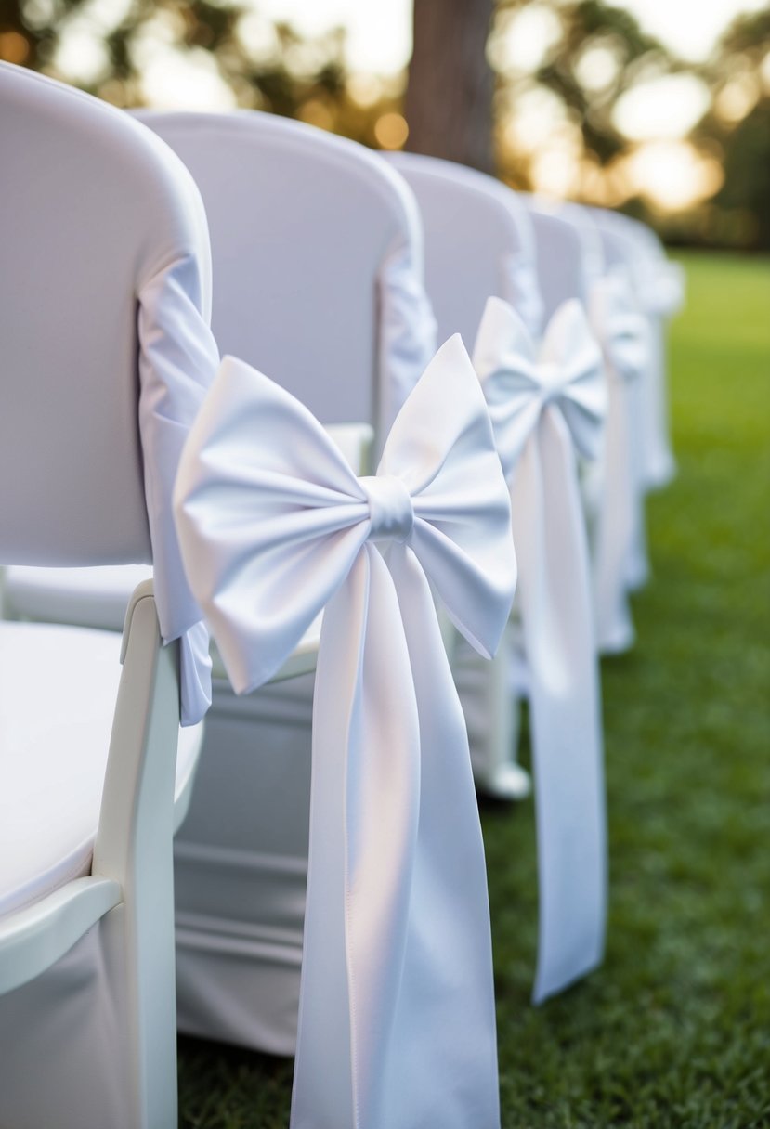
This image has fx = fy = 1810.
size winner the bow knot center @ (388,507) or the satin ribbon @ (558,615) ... The satin ribbon
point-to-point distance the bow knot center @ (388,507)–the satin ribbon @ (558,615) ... 0.7 m
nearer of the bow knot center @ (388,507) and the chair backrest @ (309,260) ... The bow knot center
